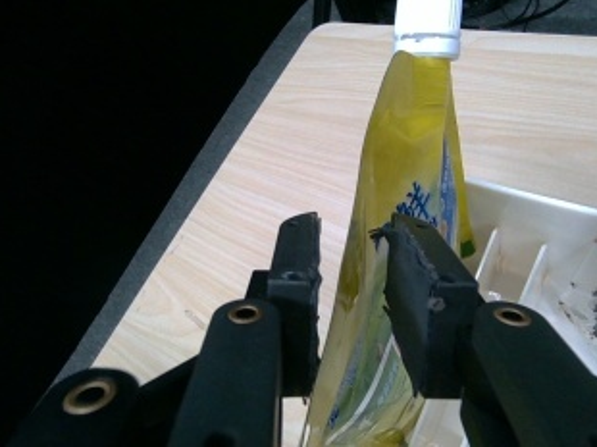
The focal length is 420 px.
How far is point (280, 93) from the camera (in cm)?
45.6
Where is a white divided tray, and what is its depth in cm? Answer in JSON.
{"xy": [534, 230], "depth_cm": 21.7}
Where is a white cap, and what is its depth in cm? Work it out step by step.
Location: (430, 2)
Edges: (395, 22), (459, 22)
Apparent size = 459 - 395 = 64 px
Real size ~ 1.4 cm
Depth = focal length * real size / apparent size = 420 * 1.4 / 64 = 9.2 cm
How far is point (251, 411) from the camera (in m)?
0.053
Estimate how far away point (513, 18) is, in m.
1.200
